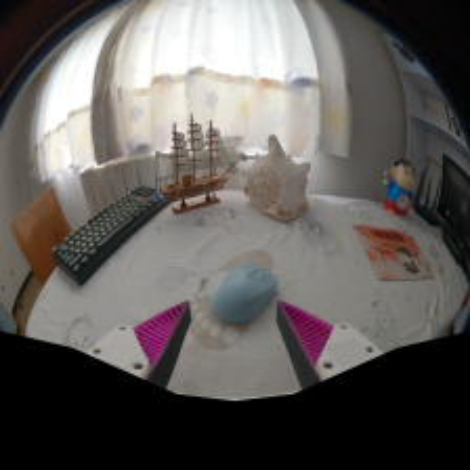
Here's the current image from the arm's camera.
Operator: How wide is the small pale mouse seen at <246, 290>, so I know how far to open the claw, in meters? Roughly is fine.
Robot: 0.06m
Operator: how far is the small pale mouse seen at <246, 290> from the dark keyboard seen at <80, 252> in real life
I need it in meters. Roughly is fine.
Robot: 0.30m
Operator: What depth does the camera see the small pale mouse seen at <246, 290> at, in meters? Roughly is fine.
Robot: 0.21m
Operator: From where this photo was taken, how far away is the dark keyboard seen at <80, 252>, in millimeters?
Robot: 243mm
